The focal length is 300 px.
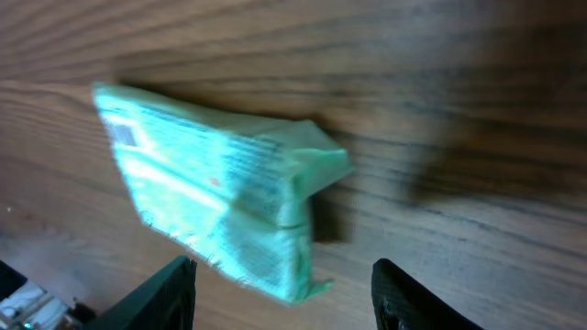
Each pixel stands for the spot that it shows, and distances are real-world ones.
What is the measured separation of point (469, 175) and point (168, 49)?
119 mm

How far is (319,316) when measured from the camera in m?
0.16

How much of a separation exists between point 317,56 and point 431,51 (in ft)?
0.11

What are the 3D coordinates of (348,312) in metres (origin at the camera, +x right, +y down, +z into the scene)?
(0.029, 0.075, 0.150)

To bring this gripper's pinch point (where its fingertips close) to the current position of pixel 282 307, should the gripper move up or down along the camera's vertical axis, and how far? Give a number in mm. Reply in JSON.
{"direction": "down", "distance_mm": 52}

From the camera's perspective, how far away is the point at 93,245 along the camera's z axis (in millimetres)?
297

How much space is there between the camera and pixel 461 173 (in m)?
0.09

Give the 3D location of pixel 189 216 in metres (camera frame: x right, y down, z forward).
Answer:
(-0.043, 0.022, 0.126)

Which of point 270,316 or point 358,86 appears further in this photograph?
point 270,316

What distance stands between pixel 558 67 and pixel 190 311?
116 millimetres

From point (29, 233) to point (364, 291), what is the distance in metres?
0.47

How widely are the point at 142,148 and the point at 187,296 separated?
0.222 ft

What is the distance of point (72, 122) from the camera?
18.9 centimetres

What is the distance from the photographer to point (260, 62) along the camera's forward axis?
0.10m

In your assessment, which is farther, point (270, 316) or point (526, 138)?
point (270, 316)

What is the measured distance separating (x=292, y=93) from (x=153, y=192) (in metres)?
0.08

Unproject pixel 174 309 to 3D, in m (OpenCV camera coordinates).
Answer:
(-0.031, 0.039, 0.079)

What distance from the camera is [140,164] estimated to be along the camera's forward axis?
0.13 metres

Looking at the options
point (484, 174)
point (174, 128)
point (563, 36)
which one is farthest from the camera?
point (174, 128)

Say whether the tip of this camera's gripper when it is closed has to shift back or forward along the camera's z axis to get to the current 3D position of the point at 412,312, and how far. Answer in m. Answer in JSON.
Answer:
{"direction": "back", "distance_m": 0.029}

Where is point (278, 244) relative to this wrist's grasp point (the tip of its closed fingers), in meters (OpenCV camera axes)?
(-0.004, -0.008, 0.004)

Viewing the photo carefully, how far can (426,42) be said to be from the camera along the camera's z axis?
77 millimetres

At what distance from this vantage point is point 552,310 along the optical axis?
97 mm

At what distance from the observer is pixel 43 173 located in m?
0.26

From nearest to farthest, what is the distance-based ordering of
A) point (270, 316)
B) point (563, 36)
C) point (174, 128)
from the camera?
point (563, 36) → point (174, 128) → point (270, 316)

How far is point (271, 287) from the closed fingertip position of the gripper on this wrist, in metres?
0.02

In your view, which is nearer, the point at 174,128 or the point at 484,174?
the point at 484,174
